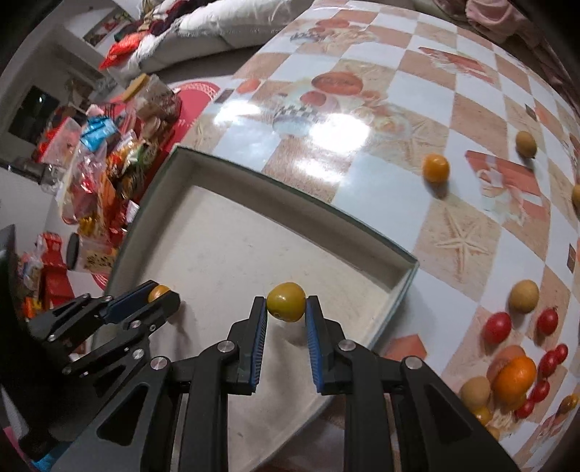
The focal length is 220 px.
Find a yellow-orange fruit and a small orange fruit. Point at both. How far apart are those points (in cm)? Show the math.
Yellow-orange fruit: pixel (286, 301), depth ≈ 11.3 cm
Small orange fruit: pixel (436, 168), depth ≈ 11.9 cm
Difference across the image ≈ 13.1 cm
Depth difference = 11.9 − 11.3 = 0.6 cm
Distance = √(difference across the image² + depth difference²) = √(13.1² + 0.6²) = 13.1 cm
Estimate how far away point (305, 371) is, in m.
0.133
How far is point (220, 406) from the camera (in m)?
0.049
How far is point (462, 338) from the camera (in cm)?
10.7
